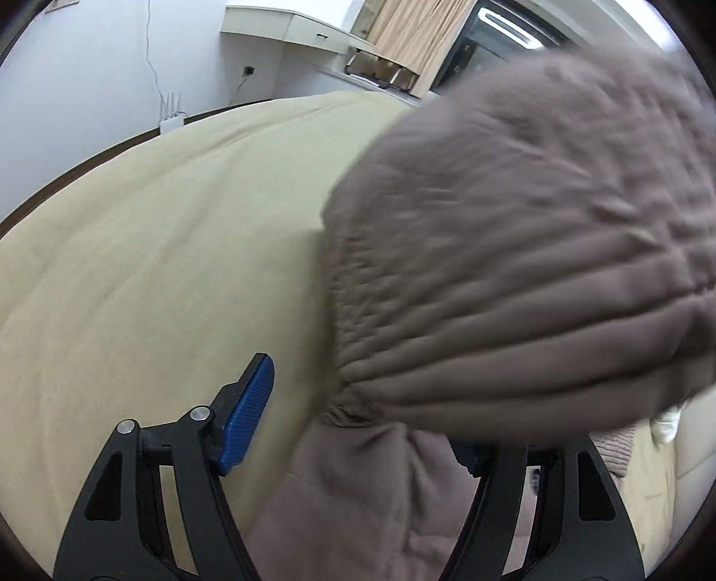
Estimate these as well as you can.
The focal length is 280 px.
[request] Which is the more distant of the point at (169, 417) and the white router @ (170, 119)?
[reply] The white router @ (170, 119) is farther.
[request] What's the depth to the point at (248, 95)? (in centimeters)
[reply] 165.3 cm, roughly.
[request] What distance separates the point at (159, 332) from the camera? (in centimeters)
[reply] Close to 11.0 cm.
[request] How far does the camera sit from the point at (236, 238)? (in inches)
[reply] It's roughly 6.6 in from the lens.
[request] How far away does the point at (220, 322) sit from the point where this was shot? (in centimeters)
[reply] Its depth is about 12.7 cm.
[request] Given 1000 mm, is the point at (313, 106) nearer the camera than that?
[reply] Yes
